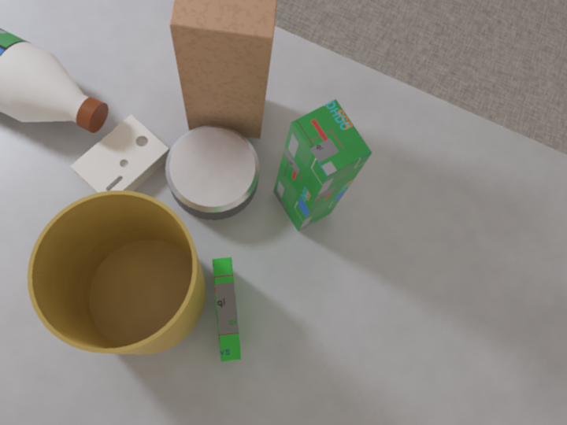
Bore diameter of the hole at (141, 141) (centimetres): 1.1cm
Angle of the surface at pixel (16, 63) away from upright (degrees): 88°
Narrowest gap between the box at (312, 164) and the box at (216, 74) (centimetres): 5.5cm
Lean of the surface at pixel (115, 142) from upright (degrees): 90°
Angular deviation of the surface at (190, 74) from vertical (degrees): 0°
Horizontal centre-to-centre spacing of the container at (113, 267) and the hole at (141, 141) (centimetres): 14.2cm
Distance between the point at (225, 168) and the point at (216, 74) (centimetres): 9.0cm
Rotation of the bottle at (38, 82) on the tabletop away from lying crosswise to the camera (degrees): 26°
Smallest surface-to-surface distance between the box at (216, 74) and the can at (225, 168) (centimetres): 0.6cm
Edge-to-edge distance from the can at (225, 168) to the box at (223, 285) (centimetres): 4.7cm
